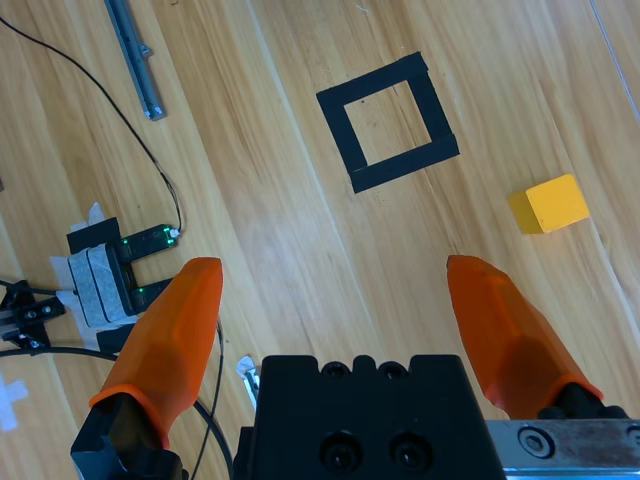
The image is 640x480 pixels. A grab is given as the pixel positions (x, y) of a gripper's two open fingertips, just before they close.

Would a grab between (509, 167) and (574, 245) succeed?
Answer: Yes

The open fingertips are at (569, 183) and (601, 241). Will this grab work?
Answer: No

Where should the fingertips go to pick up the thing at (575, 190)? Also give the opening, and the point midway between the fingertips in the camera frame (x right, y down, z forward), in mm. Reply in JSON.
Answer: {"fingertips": [[496, 227], [585, 187]], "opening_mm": 83, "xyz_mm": [194, -36, 342]}

